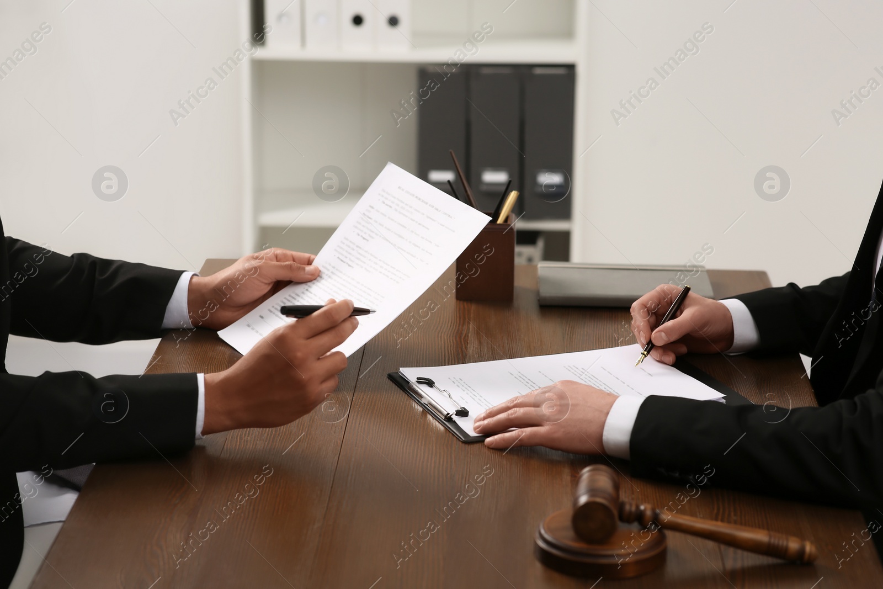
> How far does the camera sit from the silver laptop at (x=612, y=282), in centimeters? Return JSON.
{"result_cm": 139}
